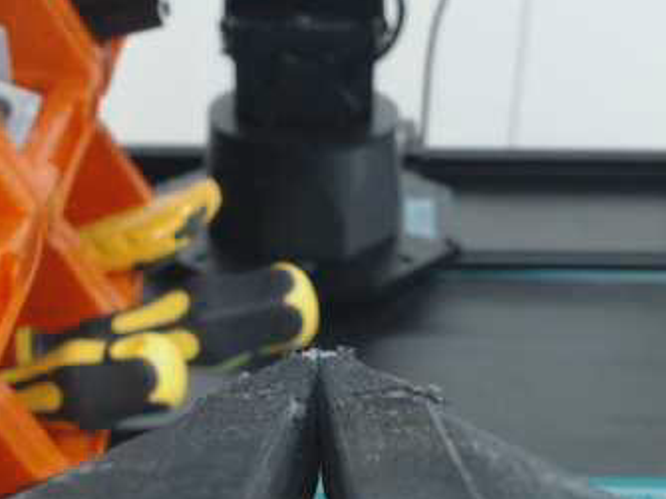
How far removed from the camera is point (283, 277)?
0.396m

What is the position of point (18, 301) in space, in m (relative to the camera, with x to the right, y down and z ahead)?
(-0.070, 0.012, 0.283)

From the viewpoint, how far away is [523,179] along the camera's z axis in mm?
903

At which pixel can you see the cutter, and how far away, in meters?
(152,227), 0.465 meters

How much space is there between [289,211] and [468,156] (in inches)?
8.73

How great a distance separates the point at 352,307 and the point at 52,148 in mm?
408

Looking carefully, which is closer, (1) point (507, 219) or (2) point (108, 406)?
(2) point (108, 406)

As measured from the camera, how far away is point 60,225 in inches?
16.54

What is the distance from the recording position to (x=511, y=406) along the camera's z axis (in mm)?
650

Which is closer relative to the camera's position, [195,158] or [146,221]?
[146,221]

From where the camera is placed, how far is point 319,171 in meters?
0.715

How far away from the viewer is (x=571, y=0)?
5.471 ft

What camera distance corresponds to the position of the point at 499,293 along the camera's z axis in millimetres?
754

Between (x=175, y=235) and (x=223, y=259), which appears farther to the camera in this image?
(x=223, y=259)

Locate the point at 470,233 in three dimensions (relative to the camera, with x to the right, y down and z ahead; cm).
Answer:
(9.0, -1.0, 82.9)

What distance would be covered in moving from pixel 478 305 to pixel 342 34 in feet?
0.581

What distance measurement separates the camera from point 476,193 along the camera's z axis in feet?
2.897

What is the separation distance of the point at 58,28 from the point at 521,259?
17.72 inches
